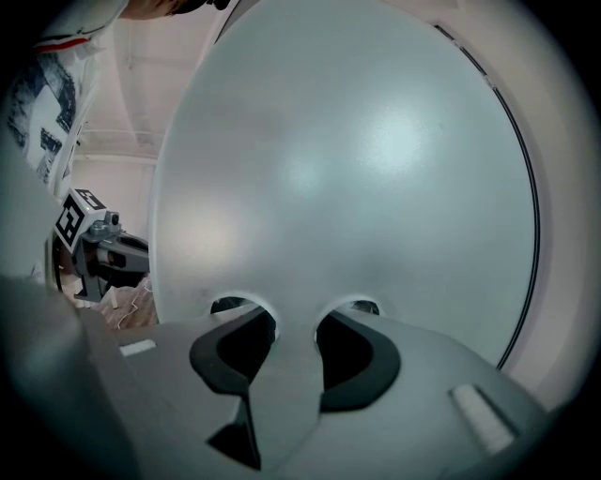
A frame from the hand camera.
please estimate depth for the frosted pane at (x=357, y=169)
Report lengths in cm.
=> 9.4 cm.
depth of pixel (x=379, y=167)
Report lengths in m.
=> Estimated at 0.094 m.
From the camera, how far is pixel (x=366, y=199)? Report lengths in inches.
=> The camera is 3.7 in from pixel (x=366, y=199).
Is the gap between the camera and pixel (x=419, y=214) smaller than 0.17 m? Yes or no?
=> Yes
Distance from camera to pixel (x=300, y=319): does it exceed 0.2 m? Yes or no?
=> No
